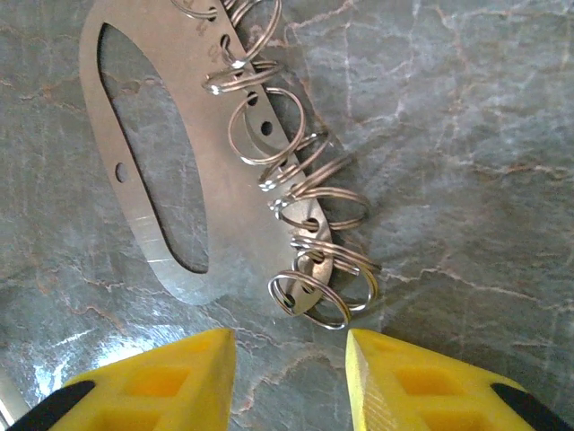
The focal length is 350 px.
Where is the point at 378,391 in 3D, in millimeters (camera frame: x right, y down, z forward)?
(16, 33, 65)

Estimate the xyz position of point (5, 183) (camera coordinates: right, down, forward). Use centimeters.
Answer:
(-16.2, -1.6, 19.8)

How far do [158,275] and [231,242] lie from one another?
4.1cm

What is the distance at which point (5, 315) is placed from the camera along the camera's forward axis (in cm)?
21.8

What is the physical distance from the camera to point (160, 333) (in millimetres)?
139

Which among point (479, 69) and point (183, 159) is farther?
point (183, 159)

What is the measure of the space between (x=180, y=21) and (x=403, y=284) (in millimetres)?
107

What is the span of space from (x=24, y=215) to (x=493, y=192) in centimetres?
22.2

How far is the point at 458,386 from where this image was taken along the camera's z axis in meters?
0.065

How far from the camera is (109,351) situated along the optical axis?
6.31 inches

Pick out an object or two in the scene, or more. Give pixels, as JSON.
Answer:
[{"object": "keyring", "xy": [233, 193]}]

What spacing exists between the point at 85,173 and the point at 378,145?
0.433 feet

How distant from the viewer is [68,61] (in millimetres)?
153

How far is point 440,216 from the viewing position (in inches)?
3.18

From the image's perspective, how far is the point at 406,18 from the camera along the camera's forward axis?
0.080 metres

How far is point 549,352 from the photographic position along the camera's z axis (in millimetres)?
73

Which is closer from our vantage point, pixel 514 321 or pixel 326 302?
pixel 514 321

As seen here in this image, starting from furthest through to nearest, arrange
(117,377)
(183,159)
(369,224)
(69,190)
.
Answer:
(69,190) > (183,159) > (369,224) > (117,377)
